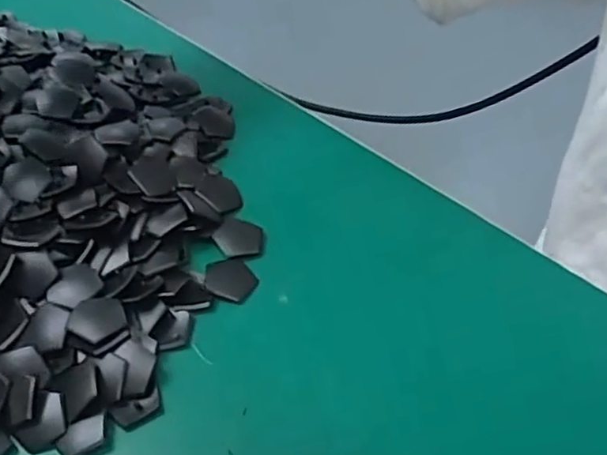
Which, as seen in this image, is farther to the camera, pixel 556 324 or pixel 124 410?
pixel 556 324

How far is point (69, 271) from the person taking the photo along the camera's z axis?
22.4 centimetres

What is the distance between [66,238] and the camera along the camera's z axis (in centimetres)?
23.0

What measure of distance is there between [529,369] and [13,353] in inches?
7.08

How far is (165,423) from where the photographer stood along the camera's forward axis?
201 millimetres

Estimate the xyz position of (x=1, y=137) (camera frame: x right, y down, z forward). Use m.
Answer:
(-0.120, -0.034, 0.257)

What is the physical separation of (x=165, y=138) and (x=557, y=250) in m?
0.177

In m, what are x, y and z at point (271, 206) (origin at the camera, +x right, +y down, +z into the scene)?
(-0.013, -0.007, 0.261)

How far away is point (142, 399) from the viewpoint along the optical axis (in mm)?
199

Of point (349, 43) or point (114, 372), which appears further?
point (349, 43)

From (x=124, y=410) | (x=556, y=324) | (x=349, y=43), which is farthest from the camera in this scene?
(x=349, y=43)

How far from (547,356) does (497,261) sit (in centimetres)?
4.2

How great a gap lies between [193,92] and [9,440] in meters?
0.183

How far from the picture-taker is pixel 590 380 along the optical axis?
21.6cm

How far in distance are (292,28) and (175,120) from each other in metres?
0.209

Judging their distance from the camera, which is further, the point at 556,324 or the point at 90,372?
the point at 556,324

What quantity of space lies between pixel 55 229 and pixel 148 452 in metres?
0.089

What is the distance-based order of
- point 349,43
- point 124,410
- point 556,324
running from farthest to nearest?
point 349,43 → point 556,324 → point 124,410

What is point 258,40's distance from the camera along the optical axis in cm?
47.2

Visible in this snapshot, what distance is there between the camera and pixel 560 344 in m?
0.226

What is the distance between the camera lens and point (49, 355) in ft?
0.671

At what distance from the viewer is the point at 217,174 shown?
269 millimetres

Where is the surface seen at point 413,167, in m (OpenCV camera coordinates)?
(0.084, -0.043, 0.490)
